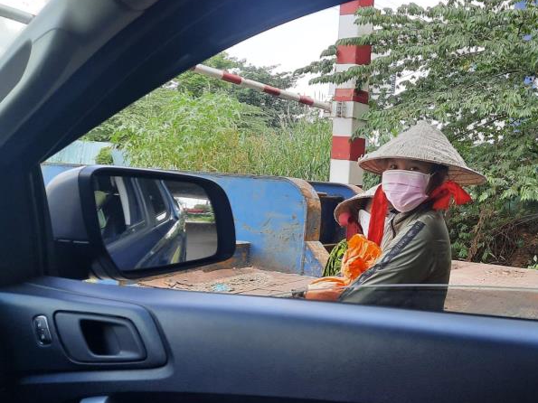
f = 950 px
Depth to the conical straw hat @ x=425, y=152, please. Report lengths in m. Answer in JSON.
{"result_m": 3.05}
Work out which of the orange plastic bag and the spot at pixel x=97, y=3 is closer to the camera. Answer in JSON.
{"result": "spot at pixel x=97, y=3"}
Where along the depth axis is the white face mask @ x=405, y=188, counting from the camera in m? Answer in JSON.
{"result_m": 3.17}
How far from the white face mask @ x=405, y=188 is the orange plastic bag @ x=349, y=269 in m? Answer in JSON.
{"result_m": 0.33}
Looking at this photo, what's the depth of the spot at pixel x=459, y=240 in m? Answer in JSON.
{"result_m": 2.94}
